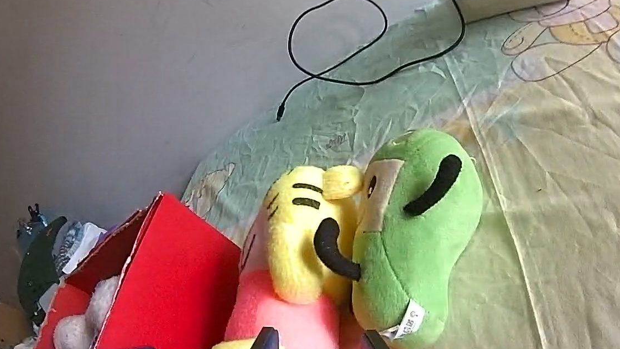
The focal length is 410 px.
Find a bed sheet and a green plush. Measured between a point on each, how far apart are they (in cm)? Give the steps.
Bed sheet: at (610, 267), depth ≈ 17.4 cm
Green plush: at (423, 193), depth ≈ 20.7 cm
Gap in the image plane ≈ 10.5 cm
Depth gap = 20.7 - 17.4 = 3.3 cm
Distance = √(gap in the image plane² + depth gap²) = √(10.5² + 3.3²) = 11.0 cm
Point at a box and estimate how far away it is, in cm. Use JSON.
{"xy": [177, 267], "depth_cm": 31.3}
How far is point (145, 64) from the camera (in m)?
0.650
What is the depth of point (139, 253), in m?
0.289
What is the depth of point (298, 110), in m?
0.596
